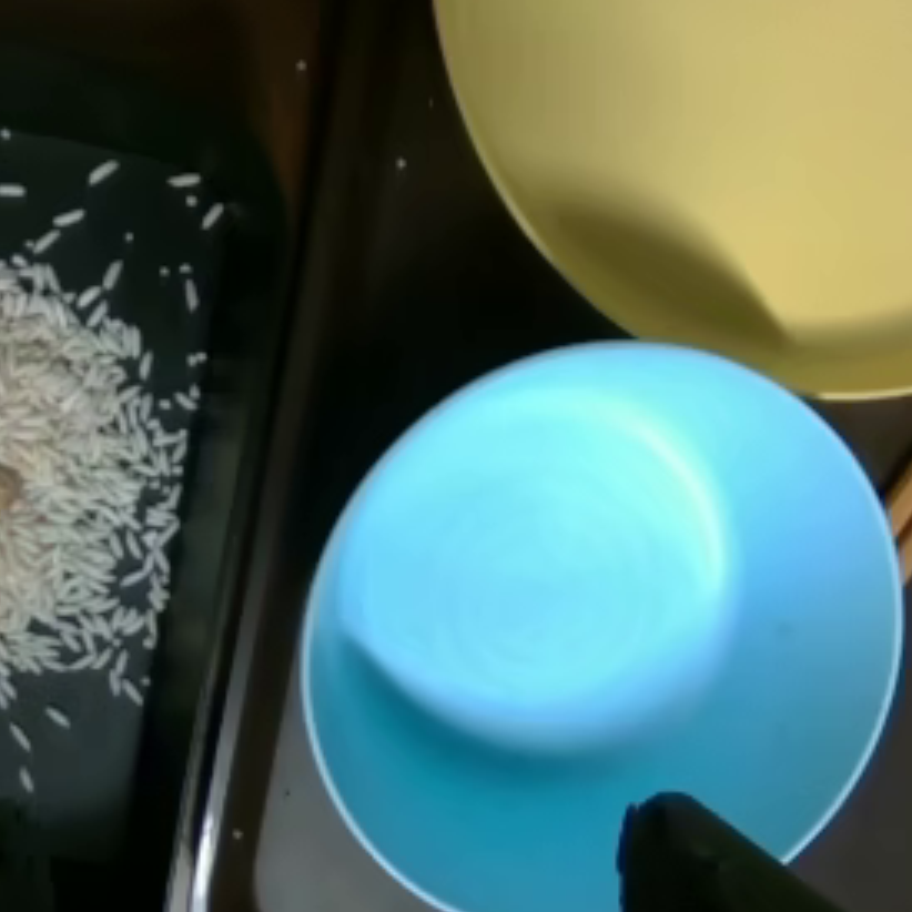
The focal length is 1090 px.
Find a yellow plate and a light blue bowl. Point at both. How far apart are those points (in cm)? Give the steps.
Yellow plate: at (857, 91), depth: about 24.0 cm
Light blue bowl: at (604, 607), depth: about 24.8 cm
Gap across the image: about 12.8 cm
Depth gap = 24.8 - 24.0 = 0.8 cm
Straight-line distance = sqrt(gap across the image^2 + depth gap^2) = sqrt(12.8^2 + 0.8^2) = 12.8 cm
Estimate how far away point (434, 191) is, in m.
0.233
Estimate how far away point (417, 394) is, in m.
0.240
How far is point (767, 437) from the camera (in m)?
0.216
